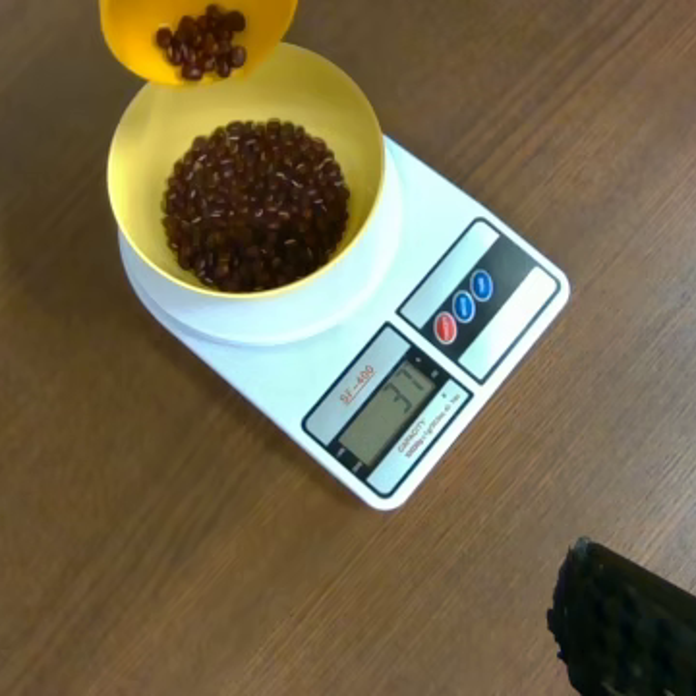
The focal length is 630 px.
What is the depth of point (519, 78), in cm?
36.1
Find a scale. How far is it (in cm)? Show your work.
Location: (372, 358)
Edge pixels: (241, 392), (431, 170)
Size in the image = √((431 - 241)² + (392 - 170)²) = 292 px
True size ≈ 15.1 cm
Distance from the camera = focal length · true size / size in the image = 630 · 15.1 / 292 = 32.6 cm
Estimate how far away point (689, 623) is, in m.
0.070
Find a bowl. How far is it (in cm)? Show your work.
Location: (302, 93)
Edge pixels: (117, 219), (381, 138)
Size in the image = √((381 - 117)² + (219 - 138)²) = 276 px
True size ≈ 11.9 cm
Distance from the camera = focal length · true size / size in the image = 630 · 11.9 / 276 = 27.2 cm
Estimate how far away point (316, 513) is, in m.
0.315
